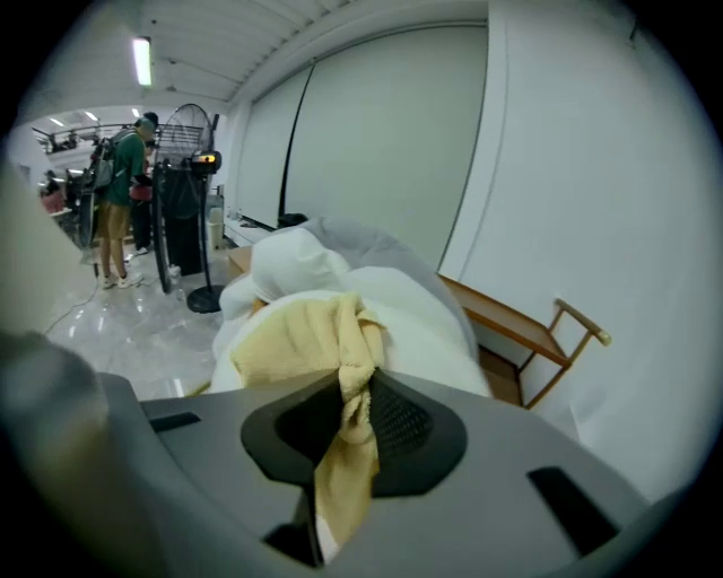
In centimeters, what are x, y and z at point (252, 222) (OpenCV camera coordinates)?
(-164.5, -94.3, 225.8)

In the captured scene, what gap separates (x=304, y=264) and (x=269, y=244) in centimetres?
14.4

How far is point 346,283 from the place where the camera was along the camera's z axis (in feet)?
0.803

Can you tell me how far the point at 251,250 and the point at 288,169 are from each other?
1.068 meters

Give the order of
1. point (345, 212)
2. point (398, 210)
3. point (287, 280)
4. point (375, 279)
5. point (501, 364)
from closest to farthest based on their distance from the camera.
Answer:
1. point (375, 279)
2. point (287, 280)
3. point (501, 364)
4. point (398, 210)
5. point (345, 212)

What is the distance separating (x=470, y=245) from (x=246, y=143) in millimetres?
3537

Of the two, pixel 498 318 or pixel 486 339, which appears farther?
pixel 486 339

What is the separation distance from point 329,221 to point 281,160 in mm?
1914

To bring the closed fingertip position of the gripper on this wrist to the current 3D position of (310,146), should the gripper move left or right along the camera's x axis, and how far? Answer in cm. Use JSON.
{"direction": "left", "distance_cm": 46.6}

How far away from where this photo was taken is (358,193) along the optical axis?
1.119 meters

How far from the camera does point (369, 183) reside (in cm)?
104.9

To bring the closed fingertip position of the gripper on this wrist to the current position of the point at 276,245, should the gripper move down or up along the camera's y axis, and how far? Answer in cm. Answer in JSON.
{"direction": "up", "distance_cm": 14.2}

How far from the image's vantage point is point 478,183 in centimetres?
57.6

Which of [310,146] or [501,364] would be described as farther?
[310,146]

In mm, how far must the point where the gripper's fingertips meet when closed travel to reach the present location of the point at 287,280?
277

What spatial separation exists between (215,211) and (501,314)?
336.2 centimetres

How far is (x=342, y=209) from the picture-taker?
1228 mm

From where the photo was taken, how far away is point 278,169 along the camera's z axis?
1.645 m

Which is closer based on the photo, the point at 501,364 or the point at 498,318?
the point at 498,318

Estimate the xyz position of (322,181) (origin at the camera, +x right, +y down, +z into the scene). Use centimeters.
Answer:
(-32.3, -87.9, 129.6)

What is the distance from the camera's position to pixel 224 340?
48.1 cm

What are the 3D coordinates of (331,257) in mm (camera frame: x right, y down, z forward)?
(-52, -48, 297)

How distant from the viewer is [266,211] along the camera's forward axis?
193.4 cm

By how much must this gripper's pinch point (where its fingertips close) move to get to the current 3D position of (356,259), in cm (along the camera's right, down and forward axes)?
(-0.1, -10.0, 20.0)

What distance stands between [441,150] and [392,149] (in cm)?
30.9

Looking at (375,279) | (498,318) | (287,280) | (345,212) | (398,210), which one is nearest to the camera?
(375,279)

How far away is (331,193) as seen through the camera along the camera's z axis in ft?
4.151
